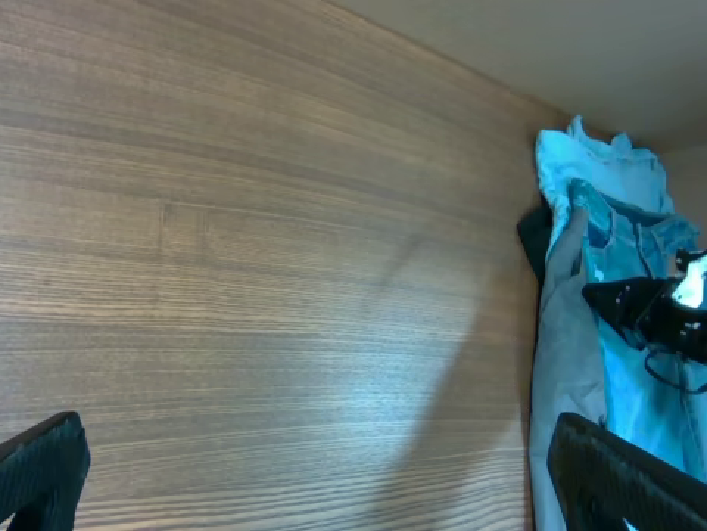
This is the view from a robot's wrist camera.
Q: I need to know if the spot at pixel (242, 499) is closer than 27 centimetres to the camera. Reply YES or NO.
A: NO
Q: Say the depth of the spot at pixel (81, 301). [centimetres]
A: 32.6
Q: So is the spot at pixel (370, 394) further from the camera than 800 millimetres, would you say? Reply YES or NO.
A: NO
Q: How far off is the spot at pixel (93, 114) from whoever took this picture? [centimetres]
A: 36.1
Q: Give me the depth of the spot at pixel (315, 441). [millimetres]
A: 408
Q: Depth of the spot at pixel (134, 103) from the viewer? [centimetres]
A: 38.3
